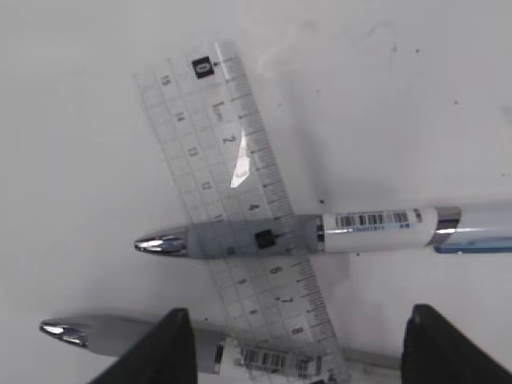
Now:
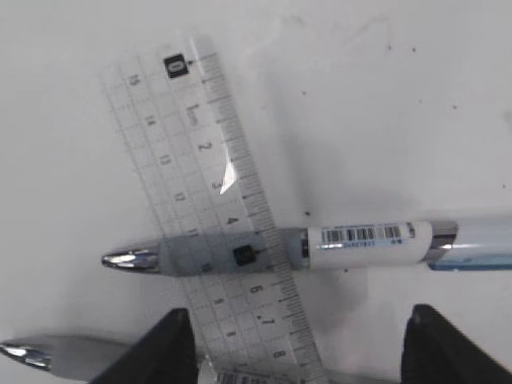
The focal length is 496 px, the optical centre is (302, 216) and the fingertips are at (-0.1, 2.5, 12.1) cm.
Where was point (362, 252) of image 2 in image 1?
[373, 236]
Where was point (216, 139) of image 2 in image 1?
[239, 133]
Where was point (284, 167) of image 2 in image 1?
[300, 159]
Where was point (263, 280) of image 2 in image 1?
[282, 262]
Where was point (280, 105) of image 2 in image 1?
[295, 103]
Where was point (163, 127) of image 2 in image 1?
[191, 122]
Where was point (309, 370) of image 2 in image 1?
[325, 345]
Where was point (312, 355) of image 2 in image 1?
[328, 331]
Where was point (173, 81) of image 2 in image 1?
[201, 81]
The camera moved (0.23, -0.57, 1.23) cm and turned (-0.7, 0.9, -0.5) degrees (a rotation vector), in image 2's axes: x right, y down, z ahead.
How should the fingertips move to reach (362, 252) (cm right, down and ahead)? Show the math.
Same point in image 1: (373, 236)
Lens distortion: small
Corrected for the turn = (373, 236) rotated by (0.7, -0.9, 0.5) degrees = (365, 230)
Shift in y = 230 − 252 = -22 px
Pixels from centre = 230 − 216 = 14 px
Depth = (focal length × move down − pixels from centre × move ahead) / shift = (496 × (-0.57) − 14 × 1.23) / (-22) = (-282.72 − 17.22) / (-22) = -299.94 / (-22) = 13.6 cm
Right of the camera = (x − centre x) × depth / focal length = (362 − 302) × 13.6 / 496 = 1.6 cm
Down from the camera = (y − centre y) × depth / focal length = (252 − 216) × 13.6 / 496 = 1.0 cm
Offset = (right, down, depth) − fingertips = (1.6, 1.0, 13.6) − (-0.1, 2.5, 12.1) = (1.7, -1.5, 1.5) cm
Would closing now pinch that exact spot? no
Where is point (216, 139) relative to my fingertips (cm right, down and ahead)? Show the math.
Same point in image 1: (239, 133)
Lens distortion: small
Corrected for the turn = (239, 133) rotated by (0.7, -0.9, 0.5) degrees = (232, 126)
Shift in x = 232 − 216 = 16 px
Pixels from centre = 232 − 302 = -70 px
Depth = (focal length × move right − pixels from centre × move ahead) / shift = (496 × 0.23 − (-70) × 1.23) / 16 = (114.08 − (-86.1)) / 16 = 200.18 / 16 = 12.5 cm
Right of the camera = (x − centre x) × depth / focal length = (216 − 302) × 12.5 / 496 = -2.2 cm
Down from the camera = (y − centre y) × depth / focal length = (139 − 216) × 12.5 / 496 = -1.9 cm
Offset = (right, down, depth) − fingertips = (-2.2, -1.9, 12.5) − (-0.1, 2.5, 12.1) = (-2.1, -4.4, 0.4) cm
Would closing now pinch that exact spot? no
